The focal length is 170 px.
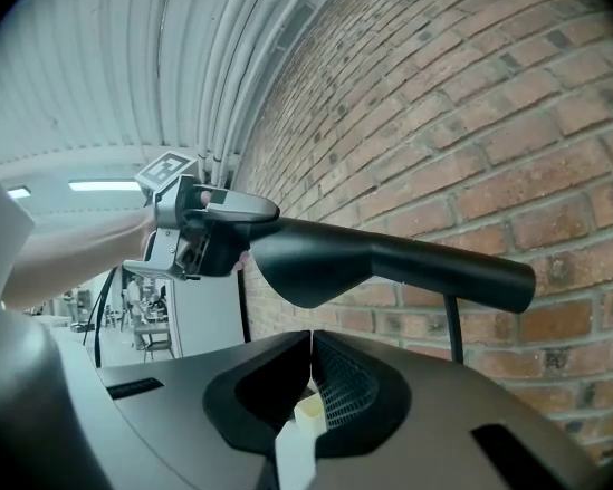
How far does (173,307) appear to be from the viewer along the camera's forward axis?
98.3 centimetres

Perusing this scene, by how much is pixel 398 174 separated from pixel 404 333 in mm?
289

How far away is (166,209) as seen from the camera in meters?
0.15

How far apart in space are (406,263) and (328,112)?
51.5cm

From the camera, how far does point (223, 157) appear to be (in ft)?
4.95

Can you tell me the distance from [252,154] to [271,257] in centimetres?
131.1

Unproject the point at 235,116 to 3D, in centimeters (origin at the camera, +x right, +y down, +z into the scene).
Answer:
(-57.4, -100.1, 109.2)

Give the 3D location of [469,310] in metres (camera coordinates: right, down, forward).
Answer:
(0.228, 0.094, 0.168)

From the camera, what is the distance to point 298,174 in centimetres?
58.1

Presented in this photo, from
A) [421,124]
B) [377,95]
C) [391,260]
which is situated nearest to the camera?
[391,260]

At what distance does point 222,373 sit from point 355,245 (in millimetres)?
138

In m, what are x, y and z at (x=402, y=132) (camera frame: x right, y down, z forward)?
(0.175, -0.211, 0.250)

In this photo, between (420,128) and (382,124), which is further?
(382,124)

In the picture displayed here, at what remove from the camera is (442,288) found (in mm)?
117

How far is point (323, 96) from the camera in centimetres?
45.1

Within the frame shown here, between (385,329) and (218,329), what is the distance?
1233 millimetres

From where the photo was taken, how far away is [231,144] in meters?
1.39

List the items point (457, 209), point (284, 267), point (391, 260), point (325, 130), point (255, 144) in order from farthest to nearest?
1. point (255, 144)
2. point (325, 130)
3. point (457, 209)
4. point (284, 267)
5. point (391, 260)

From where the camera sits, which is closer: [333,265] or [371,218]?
[333,265]

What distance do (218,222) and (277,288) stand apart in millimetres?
114

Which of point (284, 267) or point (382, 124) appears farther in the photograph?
point (382, 124)

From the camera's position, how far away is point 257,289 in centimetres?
104.0

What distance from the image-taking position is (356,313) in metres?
0.35
